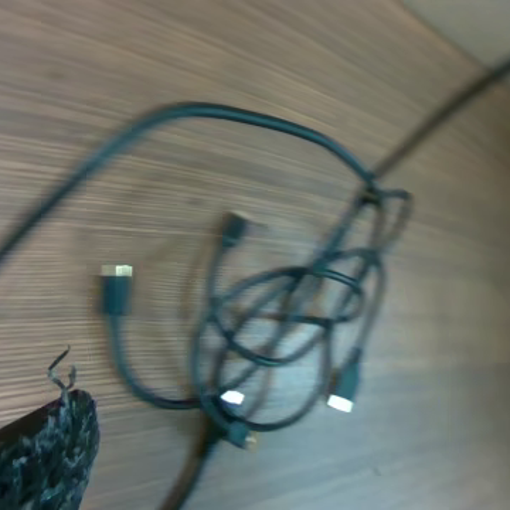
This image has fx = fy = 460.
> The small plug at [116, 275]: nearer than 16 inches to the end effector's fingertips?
yep
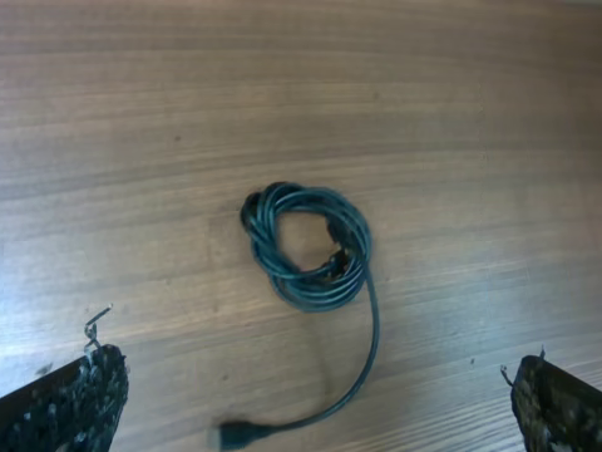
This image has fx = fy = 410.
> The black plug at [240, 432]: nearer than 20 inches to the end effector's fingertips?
yep
